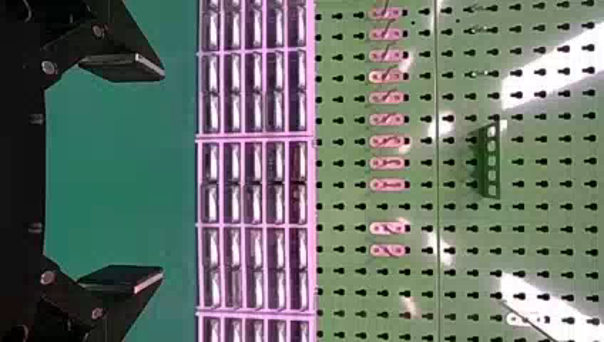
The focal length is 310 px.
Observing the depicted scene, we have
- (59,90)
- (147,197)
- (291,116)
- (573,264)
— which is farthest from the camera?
(573,264)

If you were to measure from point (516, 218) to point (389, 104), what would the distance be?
1.244 feet

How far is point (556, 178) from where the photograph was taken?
67.0 centimetres

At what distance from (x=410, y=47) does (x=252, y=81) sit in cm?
38.2

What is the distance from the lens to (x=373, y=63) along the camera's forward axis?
714 mm

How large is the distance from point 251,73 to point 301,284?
412 mm

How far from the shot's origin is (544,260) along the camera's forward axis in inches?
26.34

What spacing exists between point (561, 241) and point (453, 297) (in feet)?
0.86

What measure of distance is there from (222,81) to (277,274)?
1.250 ft

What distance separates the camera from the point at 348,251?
0.71 m

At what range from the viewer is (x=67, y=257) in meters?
0.33

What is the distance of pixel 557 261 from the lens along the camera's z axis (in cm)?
66.6

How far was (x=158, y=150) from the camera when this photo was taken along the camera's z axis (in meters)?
0.48

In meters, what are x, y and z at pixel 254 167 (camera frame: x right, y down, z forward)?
(-0.093, -0.012, 0.581)

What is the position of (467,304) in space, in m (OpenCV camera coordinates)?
(0.368, 0.292, 0.683)

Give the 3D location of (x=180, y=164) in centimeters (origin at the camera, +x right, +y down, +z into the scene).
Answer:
(-21.6, -1.6, 53.9)

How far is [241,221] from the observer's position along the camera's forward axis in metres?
0.58

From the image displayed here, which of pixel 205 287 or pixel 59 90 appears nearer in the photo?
pixel 59 90

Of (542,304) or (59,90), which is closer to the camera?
(59,90)

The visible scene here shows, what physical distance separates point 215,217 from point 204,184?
66 millimetres

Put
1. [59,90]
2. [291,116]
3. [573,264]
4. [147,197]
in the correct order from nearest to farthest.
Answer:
[59,90] < [147,197] < [291,116] < [573,264]

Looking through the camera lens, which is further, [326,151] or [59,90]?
[326,151]

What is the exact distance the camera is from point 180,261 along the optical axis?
21.29 inches
